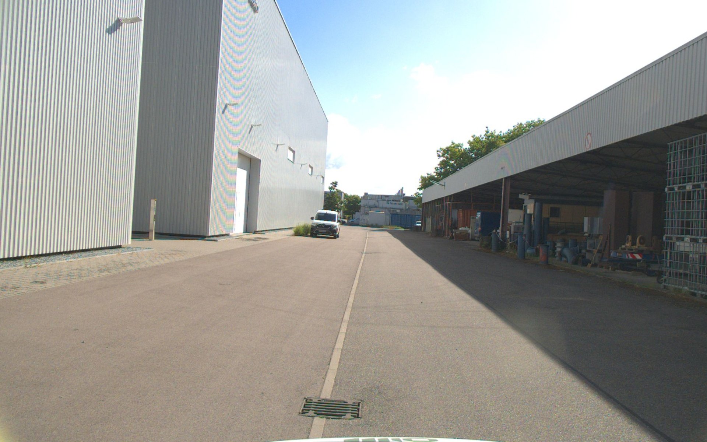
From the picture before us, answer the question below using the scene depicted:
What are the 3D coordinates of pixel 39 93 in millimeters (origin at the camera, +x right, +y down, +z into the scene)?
(-6655, -2470, 12395)

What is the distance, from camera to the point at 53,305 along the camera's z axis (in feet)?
26.8

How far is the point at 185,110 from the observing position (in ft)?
85.7

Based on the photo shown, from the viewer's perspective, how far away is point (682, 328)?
907cm

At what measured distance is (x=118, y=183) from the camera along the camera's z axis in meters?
16.4

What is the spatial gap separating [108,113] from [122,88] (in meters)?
1.09

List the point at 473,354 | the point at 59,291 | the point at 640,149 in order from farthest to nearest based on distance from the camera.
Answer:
the point at 640,149 → the point at 59,291 → the point at 473,354

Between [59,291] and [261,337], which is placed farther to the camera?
[59,291]

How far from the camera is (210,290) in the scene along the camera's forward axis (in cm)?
1090

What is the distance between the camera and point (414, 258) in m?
23.9

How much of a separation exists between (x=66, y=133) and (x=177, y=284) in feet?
16.4

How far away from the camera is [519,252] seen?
2585cm

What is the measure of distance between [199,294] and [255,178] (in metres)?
27.2

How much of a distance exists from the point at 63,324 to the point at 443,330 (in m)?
4.93

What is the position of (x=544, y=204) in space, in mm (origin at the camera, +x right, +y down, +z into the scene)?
(10626, -690, 34030)

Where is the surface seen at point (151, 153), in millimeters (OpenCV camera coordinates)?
(-9114, -2696, 26147)

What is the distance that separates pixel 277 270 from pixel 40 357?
32.9 ft

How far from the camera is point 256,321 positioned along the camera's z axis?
8.46 m

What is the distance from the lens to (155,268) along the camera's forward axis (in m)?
13.6

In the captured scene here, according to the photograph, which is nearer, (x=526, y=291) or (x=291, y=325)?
(x=291, y=325)

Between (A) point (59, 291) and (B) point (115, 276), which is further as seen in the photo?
(B) point (115, 276)

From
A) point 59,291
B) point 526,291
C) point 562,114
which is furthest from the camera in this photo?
point 562,114

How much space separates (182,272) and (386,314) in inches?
227
